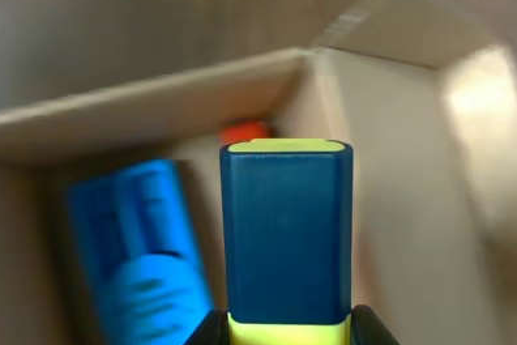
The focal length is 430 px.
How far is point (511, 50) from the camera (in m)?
0.289
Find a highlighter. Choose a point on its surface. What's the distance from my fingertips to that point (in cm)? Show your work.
Where the fingertips would meet: pixel (292, 339), depth ≈ 9.5 cm
Highlighter: pixel (287, 174), depth ≈ 7.2 cm
Forward = object depth - fingertip depth = 7.2 - 9.5 = -2.3 cm
Right of the fingertips ≈ -0.1 cm
Down from the fingertips ≈ -3.6 cm
Straight-line distance = √(forward² + right² + down²) = √((-2.3)² + (-0.1)² + (-3.6)²) = 4.3 cm
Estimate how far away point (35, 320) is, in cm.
18.5
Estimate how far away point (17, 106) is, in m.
0.229
